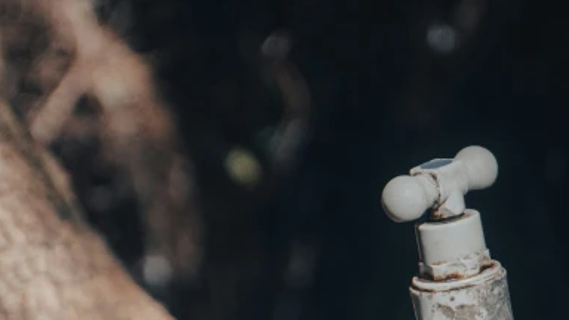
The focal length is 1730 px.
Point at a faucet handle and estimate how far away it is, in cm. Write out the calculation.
Pixel: (439, 185)
Endpoints: (384, 209), (497, 160)
Size in the image = √((497 - 384)² + (209 - 160)²) = 123 px
True size ≈ 4.9 cm
Distance = focal length × true size / size in the image = 1730 × 4.9 / 123 = 68.9 cm
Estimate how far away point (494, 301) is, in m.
0.708
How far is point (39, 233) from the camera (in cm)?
93.8
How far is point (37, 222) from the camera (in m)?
0.941
